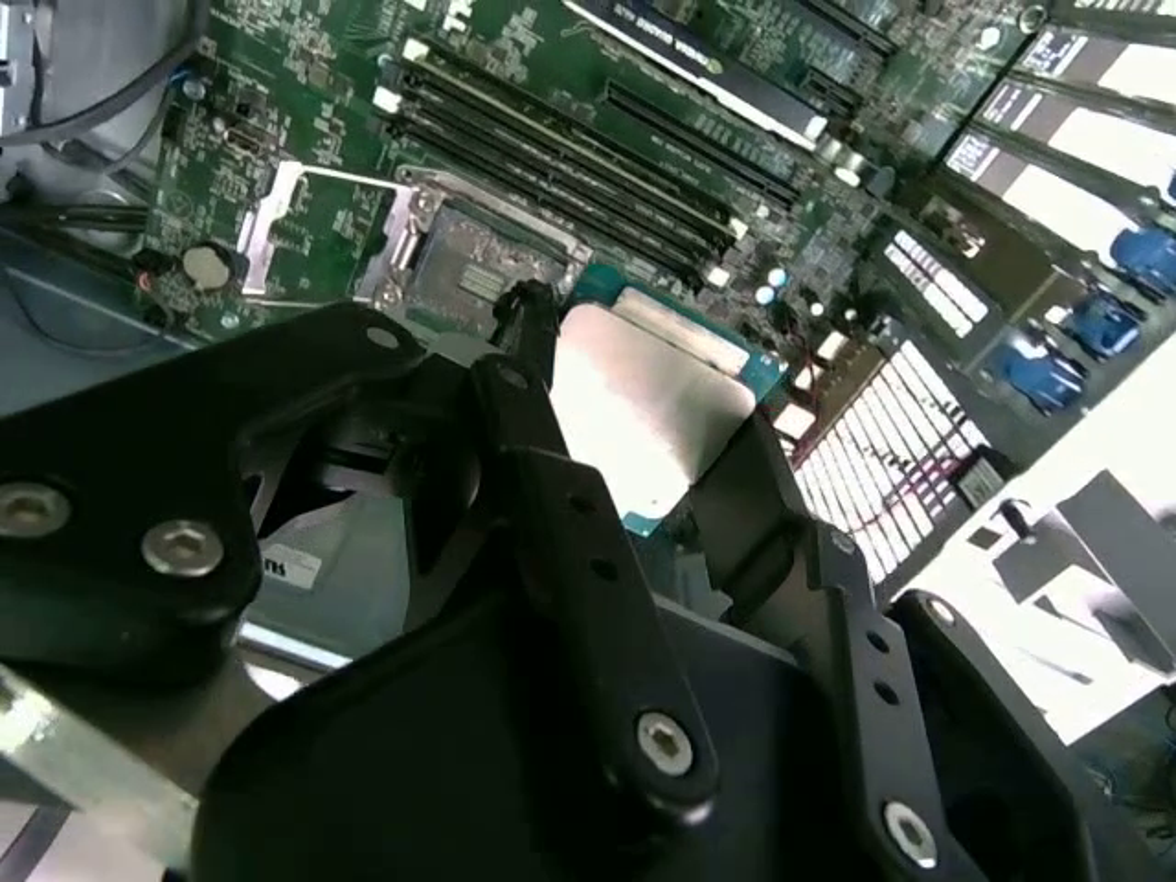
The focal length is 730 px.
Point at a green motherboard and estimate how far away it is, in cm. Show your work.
Pixel: (565, 151)
Endpoints: (160, 176), (910, 176)
Apparent span = 910 − 160 = 750 px
True span ≈ 31.6 cm
Distance from the camera = focal length × true span / apparent span = 730 × 31.6 / 750 = 30.8 cm
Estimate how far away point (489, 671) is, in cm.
7.3
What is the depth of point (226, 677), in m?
0.067
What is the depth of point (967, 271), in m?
0.245
